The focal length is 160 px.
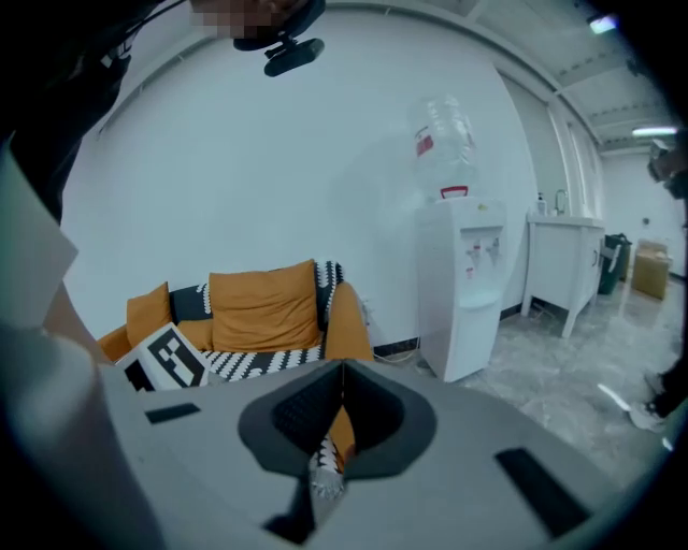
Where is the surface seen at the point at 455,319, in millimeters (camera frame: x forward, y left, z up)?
(552, -436, -171)

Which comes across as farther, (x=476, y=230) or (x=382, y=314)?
(x=382, y=314)

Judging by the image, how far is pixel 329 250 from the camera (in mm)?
793

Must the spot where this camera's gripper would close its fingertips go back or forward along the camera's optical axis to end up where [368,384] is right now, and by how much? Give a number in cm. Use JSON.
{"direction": "back", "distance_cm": 3.1}

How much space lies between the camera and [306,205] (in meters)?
0.743

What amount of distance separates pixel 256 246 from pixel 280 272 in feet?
0.842

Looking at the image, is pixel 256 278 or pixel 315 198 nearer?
pixel 256 278

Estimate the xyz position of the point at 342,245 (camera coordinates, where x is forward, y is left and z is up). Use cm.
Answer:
(79.0, 0.9, 15.1)

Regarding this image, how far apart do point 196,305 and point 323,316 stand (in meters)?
0.760

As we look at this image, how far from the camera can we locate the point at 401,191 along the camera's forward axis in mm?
740

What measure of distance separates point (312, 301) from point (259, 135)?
913 mm

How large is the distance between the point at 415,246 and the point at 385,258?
175 mm

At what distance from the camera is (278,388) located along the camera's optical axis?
63mm

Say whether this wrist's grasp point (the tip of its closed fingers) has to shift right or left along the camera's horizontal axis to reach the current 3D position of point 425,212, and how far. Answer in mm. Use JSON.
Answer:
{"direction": "right", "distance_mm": 358}

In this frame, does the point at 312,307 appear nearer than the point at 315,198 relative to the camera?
Yes

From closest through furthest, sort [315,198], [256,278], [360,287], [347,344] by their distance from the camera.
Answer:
[347,344], [256,278], [315,198], [360,287]

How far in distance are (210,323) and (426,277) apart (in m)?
1.110

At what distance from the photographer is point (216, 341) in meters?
0.589

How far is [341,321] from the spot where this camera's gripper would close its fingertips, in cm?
32.1

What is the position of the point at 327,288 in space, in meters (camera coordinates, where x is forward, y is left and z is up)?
(0.726, 0.076, -0.056)

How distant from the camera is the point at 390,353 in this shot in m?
0.946

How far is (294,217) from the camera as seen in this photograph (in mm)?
752

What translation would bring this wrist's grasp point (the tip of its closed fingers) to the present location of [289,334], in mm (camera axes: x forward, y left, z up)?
(470, 199, -170)

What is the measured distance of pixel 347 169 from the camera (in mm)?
711

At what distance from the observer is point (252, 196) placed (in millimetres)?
717

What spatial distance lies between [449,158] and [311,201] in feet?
2.073

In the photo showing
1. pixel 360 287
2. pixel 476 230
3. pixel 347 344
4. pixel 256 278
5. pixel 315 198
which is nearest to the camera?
pixel 347 344
